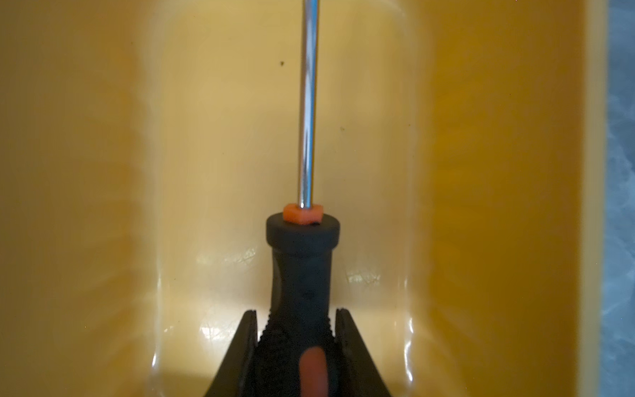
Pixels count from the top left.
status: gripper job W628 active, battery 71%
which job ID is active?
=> The active job ID is W628.
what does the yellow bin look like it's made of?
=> It looks like smooth, slightly shiny plastic.
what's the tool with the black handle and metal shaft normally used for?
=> It's normally used for turning screws in or out.
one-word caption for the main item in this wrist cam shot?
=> Screwdriver
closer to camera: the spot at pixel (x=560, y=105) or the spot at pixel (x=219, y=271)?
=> the spot at pixel (x=560, y=105)
